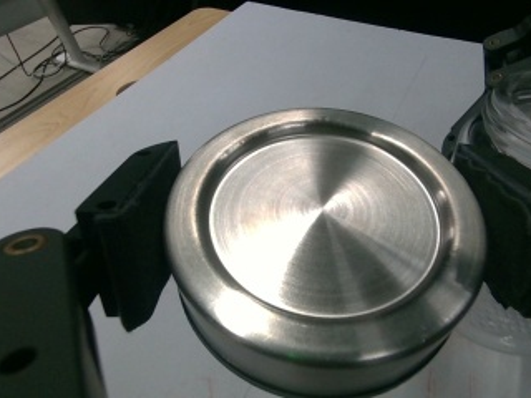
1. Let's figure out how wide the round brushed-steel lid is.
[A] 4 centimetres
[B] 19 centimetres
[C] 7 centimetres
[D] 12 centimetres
[C]
